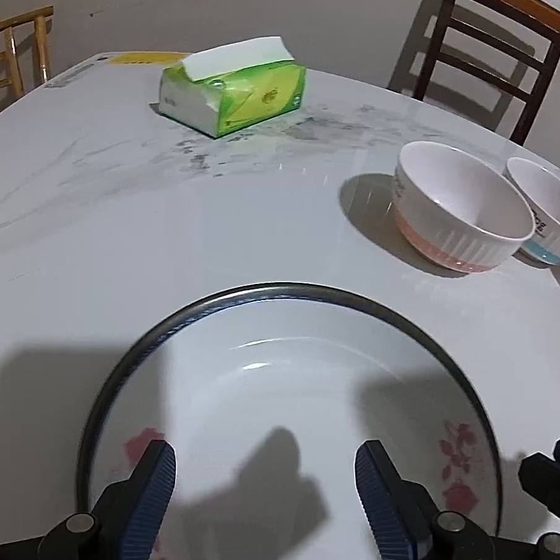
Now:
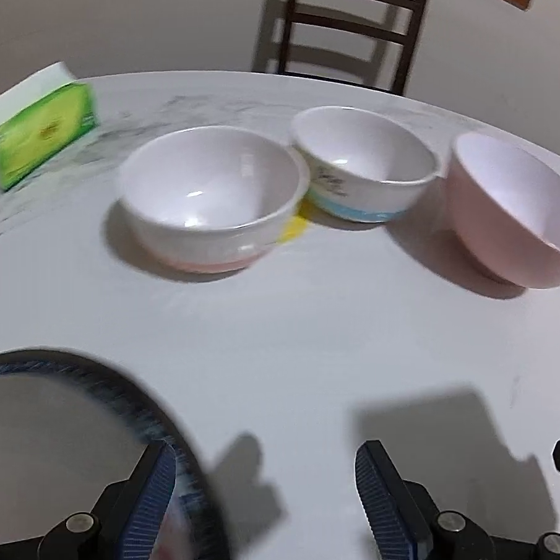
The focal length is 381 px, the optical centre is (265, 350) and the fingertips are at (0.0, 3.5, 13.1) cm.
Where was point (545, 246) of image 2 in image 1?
out of view
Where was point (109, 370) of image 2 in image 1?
[412, 326]
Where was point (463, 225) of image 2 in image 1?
out of view
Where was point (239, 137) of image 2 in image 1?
[476, 166]
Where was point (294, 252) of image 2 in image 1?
[501, 272]
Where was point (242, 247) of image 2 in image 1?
[496, 256]
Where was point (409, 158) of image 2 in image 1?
out of view
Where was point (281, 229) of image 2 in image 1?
[510, 251]
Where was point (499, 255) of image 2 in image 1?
out of view
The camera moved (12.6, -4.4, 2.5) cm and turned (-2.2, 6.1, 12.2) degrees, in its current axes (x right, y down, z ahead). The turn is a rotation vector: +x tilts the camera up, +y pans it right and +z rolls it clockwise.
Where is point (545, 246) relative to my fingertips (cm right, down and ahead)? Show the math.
Match in image 1: out of view, so can't triangulate
Estimated depth ≈ 18.4 cm
Right of the camera ≈ 17.5 cm
Down from the camera ≈ -6.5 cm
Offset = (right, down, depth) - fingertips = (17.5, -6.5, 18.4) - (0.0, 3.5, 13.1) = (17.5, -10.0, 5.3) cm
If I closed now, would that point be between the fingertips? no
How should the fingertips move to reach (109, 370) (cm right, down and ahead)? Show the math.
Match in image 1: (412, 326)
Lens distortion: small
Corrected for the turn = (412, 326) rotated by (2.2, -6.1, -12.2) degrees = (358, 287)
Parallax in x = 358 - 109 = 249 px
Pixels from centre = 358 - 265 = 93 px
Depth = (focal length · move right - pixels from centre · move ahead) / parallax = (381 · 12.6 - 93 · 2.5) / 249 = (4800.6 - 232.5) / 249 = 4568.1 / 249 = 18.3 cm
Right of the camera ≈ -8.0 cm
Down from the camera ≈ 1.1 cm
Offset = (right, down, depth) - fingertips = (-8.0, 1.1, 18.3) - (0.0, 3.5, 13.1) = (-8.0, -2.4, 5.2) cm
If I closed now, would that point be between the fingertips? no
